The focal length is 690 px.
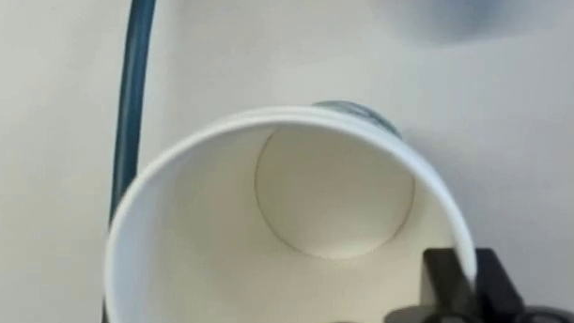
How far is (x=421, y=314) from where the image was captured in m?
0.141

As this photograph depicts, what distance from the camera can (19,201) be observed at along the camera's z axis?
12.80 inches

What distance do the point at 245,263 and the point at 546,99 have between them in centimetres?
15.5

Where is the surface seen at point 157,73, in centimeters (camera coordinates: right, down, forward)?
(-5.5, -3.7, 30.6)

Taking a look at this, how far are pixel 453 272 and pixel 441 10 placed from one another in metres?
0.167

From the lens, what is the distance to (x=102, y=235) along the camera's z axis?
32.5 centimetres

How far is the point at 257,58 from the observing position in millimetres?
301

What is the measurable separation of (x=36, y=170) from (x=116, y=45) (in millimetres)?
69

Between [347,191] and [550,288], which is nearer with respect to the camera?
[347,191]

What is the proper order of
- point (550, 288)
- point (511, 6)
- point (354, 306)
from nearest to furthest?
point (354, 306), point (511, 6), point (550, 288)

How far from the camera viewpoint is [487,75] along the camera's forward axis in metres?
0.292

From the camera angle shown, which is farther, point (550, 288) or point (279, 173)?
point (550, 288)

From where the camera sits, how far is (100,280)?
33.0 centimetres

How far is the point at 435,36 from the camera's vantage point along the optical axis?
0.291m

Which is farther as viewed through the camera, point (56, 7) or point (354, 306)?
point (56, 7)

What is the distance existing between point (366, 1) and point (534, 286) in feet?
0.489

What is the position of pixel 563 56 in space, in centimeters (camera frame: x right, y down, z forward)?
(11.6, -4.4, 28.8)

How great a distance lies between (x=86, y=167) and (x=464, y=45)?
0.175 m

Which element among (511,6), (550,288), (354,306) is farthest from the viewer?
(550,288)

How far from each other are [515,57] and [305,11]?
0.090 m

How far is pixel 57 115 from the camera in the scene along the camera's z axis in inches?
12.40

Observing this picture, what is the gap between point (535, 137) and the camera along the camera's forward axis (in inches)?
11.64

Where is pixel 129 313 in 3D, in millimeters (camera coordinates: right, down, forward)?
(-40, 39, 177)
